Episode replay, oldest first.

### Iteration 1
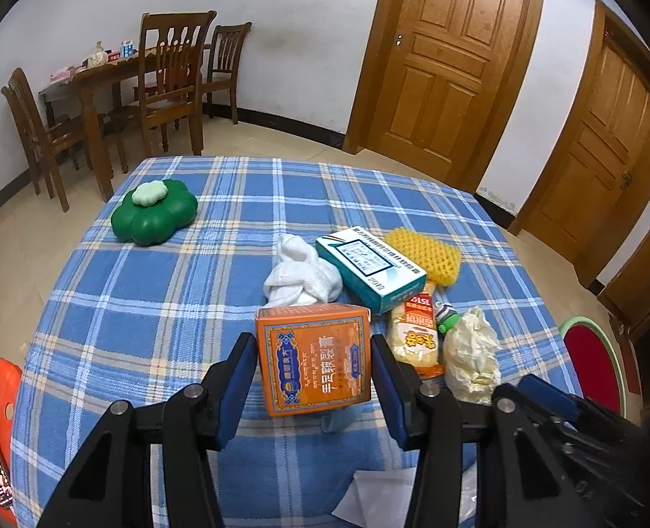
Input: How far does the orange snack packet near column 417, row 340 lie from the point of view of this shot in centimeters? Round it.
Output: 18
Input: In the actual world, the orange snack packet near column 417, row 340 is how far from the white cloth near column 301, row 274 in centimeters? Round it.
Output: 9
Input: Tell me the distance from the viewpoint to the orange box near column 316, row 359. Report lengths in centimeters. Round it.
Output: 10
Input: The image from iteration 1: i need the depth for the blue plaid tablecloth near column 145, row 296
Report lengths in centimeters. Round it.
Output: 18
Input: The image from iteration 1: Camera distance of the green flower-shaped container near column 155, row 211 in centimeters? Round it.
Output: 21

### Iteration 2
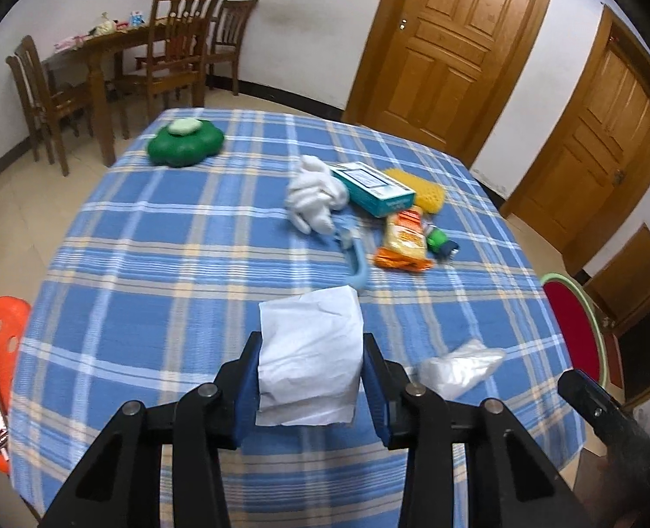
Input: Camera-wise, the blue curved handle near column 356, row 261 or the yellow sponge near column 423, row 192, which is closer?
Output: blue curved handle
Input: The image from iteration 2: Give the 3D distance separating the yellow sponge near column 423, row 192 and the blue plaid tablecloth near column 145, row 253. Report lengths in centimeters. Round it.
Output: 29
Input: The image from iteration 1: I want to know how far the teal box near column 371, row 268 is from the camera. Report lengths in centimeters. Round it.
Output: 20
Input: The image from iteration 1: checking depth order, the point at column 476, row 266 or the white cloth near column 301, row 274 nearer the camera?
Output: white cloth near column 301, row 274
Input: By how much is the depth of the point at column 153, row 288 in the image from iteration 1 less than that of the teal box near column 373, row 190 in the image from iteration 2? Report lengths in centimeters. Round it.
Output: 5
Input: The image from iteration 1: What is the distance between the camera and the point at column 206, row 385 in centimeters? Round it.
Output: 8
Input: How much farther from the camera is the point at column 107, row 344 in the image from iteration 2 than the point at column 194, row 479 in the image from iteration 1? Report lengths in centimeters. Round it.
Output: 9
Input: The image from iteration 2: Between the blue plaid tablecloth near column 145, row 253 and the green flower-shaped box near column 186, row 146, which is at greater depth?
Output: green flower-shaped box
